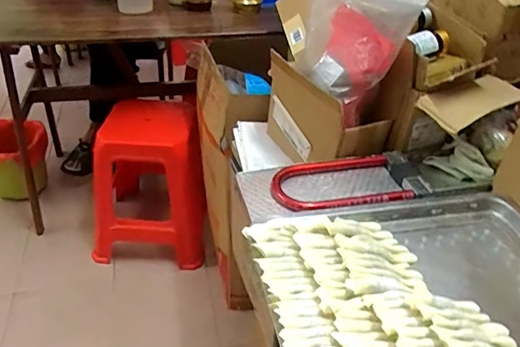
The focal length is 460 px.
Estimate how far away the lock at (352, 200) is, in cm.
71.5
